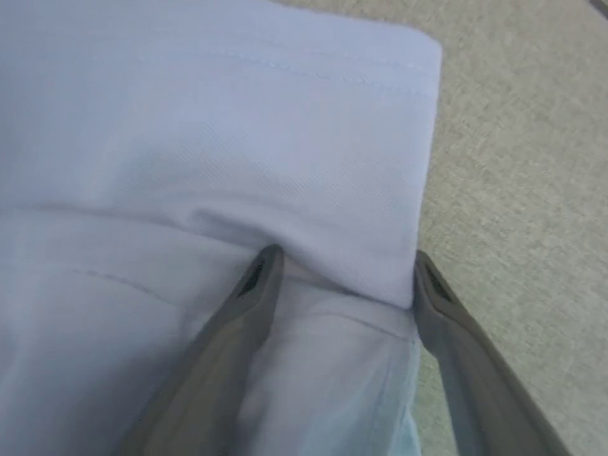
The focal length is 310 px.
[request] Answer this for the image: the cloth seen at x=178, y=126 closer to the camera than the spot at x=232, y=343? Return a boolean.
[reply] False
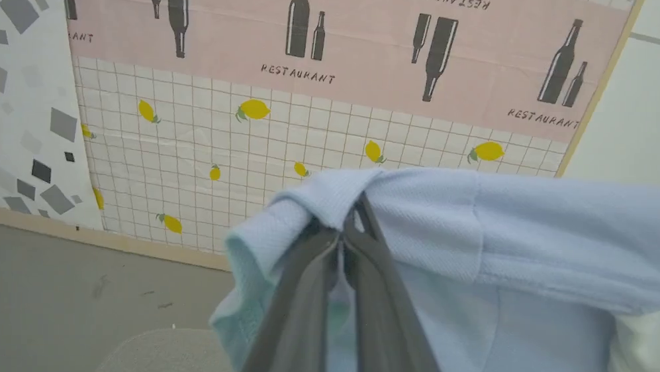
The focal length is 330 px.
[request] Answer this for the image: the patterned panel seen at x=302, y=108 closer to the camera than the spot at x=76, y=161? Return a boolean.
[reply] True
